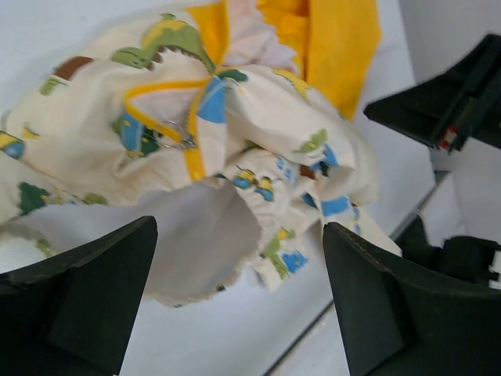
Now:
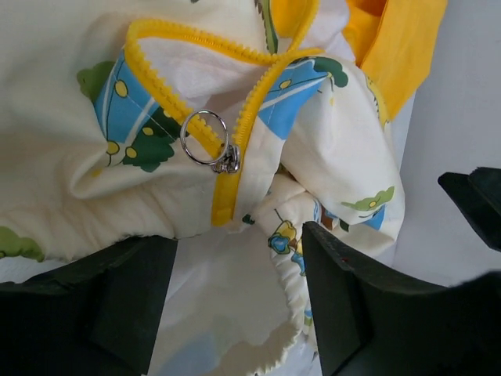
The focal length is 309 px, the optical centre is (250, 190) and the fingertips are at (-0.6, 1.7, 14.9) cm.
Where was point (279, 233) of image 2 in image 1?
[240, 177]
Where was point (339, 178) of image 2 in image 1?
[278, 135]
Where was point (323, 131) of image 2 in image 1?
[246, 110]
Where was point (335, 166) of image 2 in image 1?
[269, 128]
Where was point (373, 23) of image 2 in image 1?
[305, 22]
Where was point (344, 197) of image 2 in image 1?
[290, 146]
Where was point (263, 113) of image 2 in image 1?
[199, 113]
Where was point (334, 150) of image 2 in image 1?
[262, 119]
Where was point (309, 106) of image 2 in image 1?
[229, 98]
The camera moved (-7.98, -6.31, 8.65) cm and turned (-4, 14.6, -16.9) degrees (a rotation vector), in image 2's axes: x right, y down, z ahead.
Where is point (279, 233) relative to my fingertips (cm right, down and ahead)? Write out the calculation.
Same point in image 1: (240, 177)
Lens distortion: small
Without the rotation = (240, 177) rotated by (4, -14.6, 16.9) degrees = (167, 140)
Disparity in x = 167 - 279 = -112 px
Pixels from centre = 167 - 250 = -83 px
Depth = (focal length · move right - pixels from centre · move ahead) / disparity = (309 · (-7.98) - (-83) · 8.65) / (-112) = (-2465.82 - (-717.95)) / (-112) = -1747.87 / (-112) = 15.6 cm
Right of the camera = (x - centre x) · depth / focal length = (279 - 250) · 15.6 / 309 = 1.5 cm
Down from the camera = (y - centre y) · depth / focal length = (233 - 190) · 15.6 / 309 = 2.2 cm
Offset = (right, down, depth) - fingertips = (1.5, 2.2, 15.6) - (-0.6, 1.7, 14.9) = (2.1, 0.5, 0.7) cm
Between the fingers? maybe
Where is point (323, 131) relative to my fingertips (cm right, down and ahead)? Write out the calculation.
Same point in image 1: (246, 110)
Lens distortion: small
Without the rotation = (246, 110) rotated by (4, -14.6, 16.9) degrees = (194, 75)
Disparity in x = 194 - 323 = -129 px
Pixels from centre = 194 - 250 = -56 px
Depth = (focal length · move right - pixels from centre · move ahead) / disparity = (309 · (-7.98) - (-56) · 8.65) / (-129) = (-2465.82 - (-484.4)) / (-129) = -1981.42 / (-129) = 15.4 cm
Right of the camera = (x - centre x) · depth / focal length = (323 - 250) · 15.4 / 309 = 3.6 cm
Down from the camera = (y - centre y) · depth / focal length = (131 - 190) · 15.4 / 309 = -2.9 cm
Offset = (right, down, depth) - fingertips = (3.6, -2.9, 15.4) - (-0.6, 1.7, 14.9) = (4.2, -4.6, 0.5) cm
Between the fingers? no
